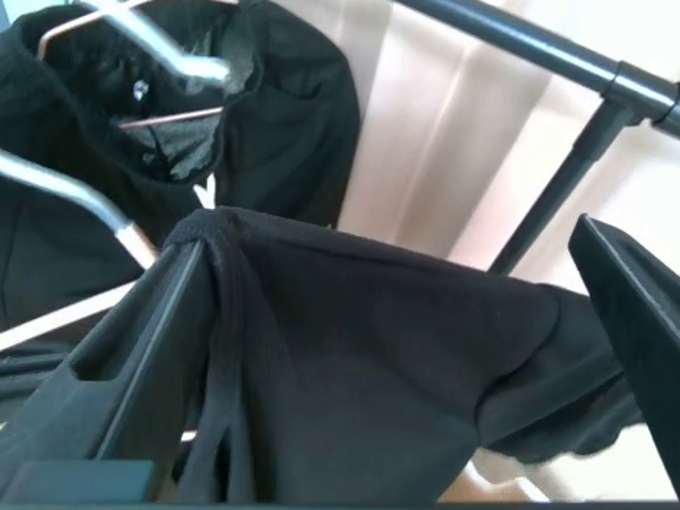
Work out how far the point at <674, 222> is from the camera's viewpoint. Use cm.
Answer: around 61 cm
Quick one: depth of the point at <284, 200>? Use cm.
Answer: around 69 cm
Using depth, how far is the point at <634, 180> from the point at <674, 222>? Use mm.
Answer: around 87 mm
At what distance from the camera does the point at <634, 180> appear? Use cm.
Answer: around 59 cm
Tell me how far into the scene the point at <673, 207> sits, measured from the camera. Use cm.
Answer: around 60 cm
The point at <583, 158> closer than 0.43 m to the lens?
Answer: yep
